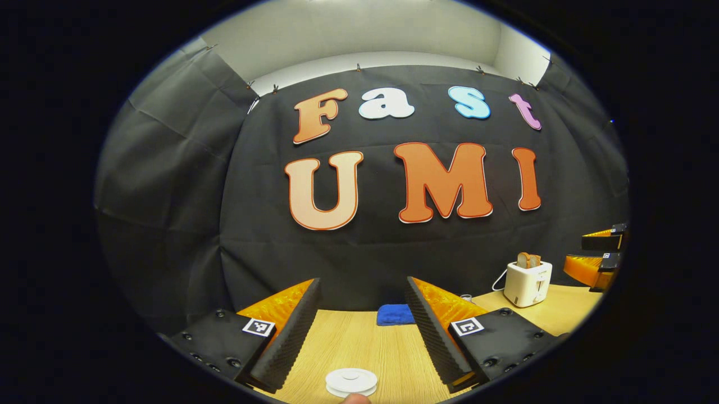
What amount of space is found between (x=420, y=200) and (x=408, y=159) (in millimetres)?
165

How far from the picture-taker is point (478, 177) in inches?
20.88

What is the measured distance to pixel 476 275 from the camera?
52.5cm

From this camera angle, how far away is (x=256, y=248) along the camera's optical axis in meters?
0.623

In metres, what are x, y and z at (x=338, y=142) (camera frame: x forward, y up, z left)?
(0.683, 0.289, 0.087)

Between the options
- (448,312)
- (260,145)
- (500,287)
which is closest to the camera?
(448,312)

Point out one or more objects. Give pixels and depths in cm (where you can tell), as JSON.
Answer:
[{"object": "blue cloth", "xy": [395, 313], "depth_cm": 50.0}, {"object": "white toaster", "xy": [528, 283]}, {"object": "white teacup lid", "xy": [351, 381]}, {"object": "wooden tabletop", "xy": [359, 342]}]

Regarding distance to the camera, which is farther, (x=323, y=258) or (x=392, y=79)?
(x=392, y=79)

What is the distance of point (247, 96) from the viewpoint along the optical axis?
76.0 centimetres

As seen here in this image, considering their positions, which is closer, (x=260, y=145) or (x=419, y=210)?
(x=419, y=210)

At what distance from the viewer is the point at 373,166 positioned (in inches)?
24.62

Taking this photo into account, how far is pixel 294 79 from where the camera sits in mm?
879

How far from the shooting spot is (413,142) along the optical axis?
61.1 cm

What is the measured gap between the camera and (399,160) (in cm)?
60.4

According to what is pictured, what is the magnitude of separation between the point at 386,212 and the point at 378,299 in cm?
37.4

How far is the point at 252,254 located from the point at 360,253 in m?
0.444

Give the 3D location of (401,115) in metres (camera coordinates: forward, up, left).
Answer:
(0.653, 0.424, -0.176)

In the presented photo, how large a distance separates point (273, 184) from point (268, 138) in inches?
11.07
